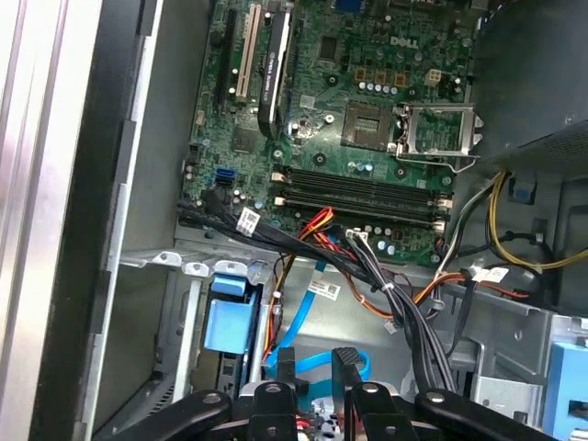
> the depth at the spot at pixel x=265, y=315? (in millimeters)
203 millimetres
> the depth at the spot at pixel x=70, y=81? (in millimeters)
356 millimetres
> the depth at the spot at pixel x=441, y=62? (in millimeters)
338 millimetres
> the depth at the spot at pixel x=36, y=273? (in millimeters)
352 millimetres
> the depth at the spot at pixel x=152, y=337? (in millimeters)
321 millimetres
